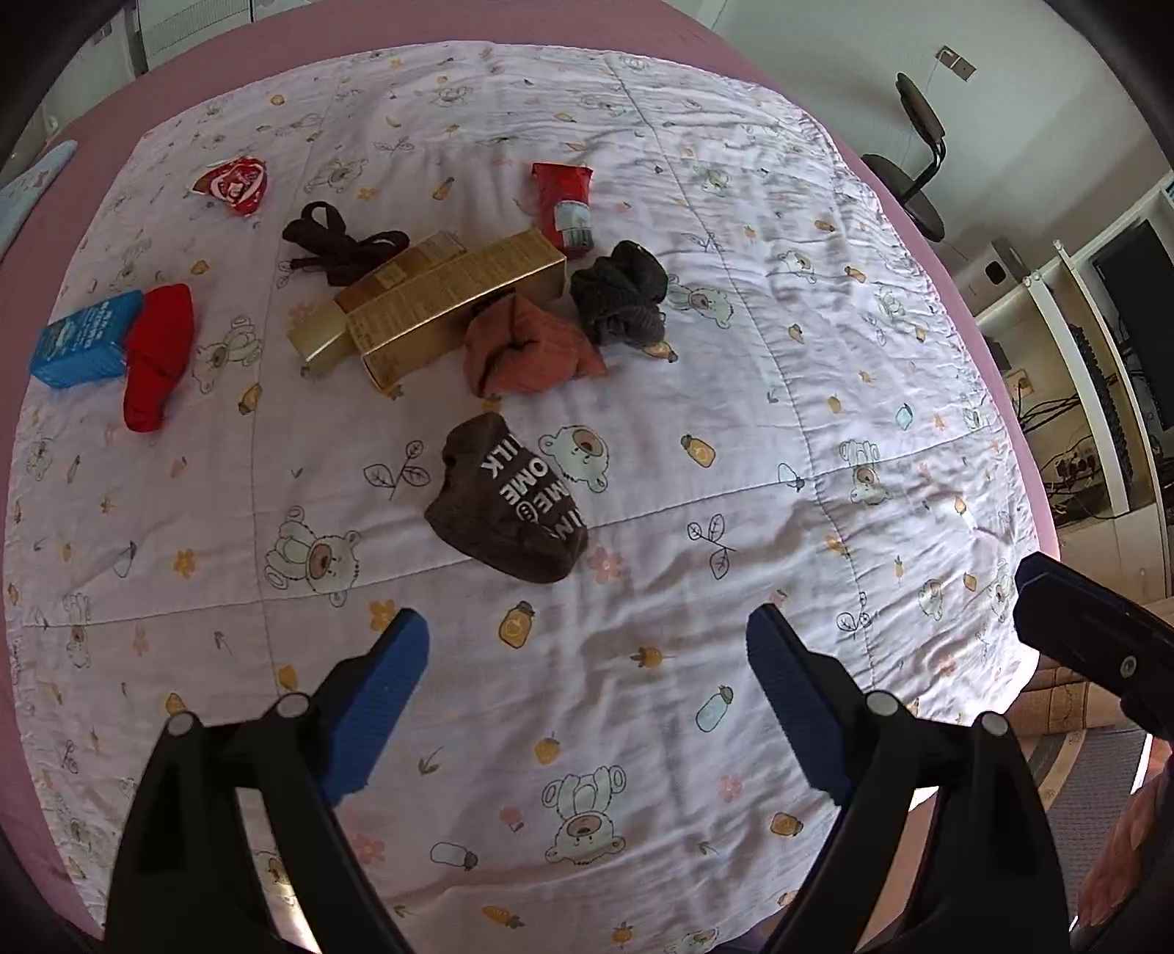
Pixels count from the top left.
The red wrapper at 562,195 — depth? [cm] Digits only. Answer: 27.6
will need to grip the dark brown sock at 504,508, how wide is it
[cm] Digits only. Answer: 8.5
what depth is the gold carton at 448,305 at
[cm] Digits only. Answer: 21.4
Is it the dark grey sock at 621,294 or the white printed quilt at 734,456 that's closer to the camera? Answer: dark grey sock
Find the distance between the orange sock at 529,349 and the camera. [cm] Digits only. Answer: 21.4
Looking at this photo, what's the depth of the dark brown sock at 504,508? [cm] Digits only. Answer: 22.4
